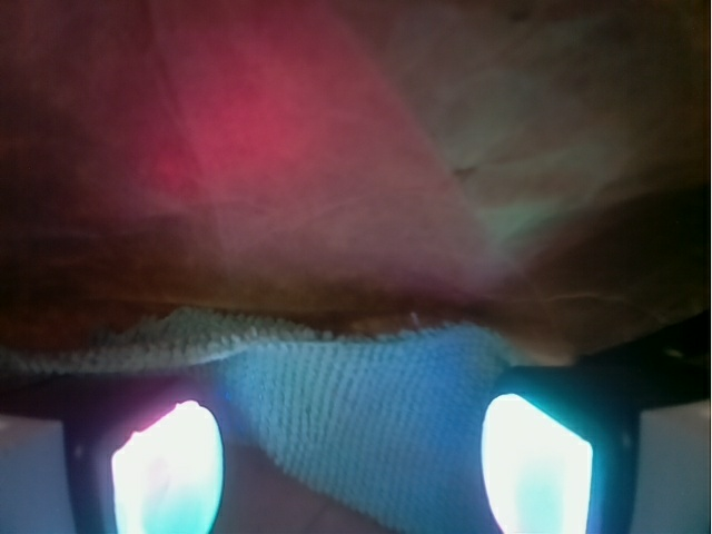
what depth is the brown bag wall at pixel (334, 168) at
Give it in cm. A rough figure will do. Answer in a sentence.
The brown bag wall at pixel (334, 168) has a depth from the camera of 7 cm.

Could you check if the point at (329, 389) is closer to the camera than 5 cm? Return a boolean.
False

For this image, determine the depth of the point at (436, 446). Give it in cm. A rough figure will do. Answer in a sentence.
The camera is separated from the point at (436, 446) by 9 cm.

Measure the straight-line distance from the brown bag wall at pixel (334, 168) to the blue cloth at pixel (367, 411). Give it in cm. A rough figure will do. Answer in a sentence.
Measured in 3D, the distance from the brown bag wall at pixel (334, 168) to the blue cloth at pixel (367, 411) is 6 cm.

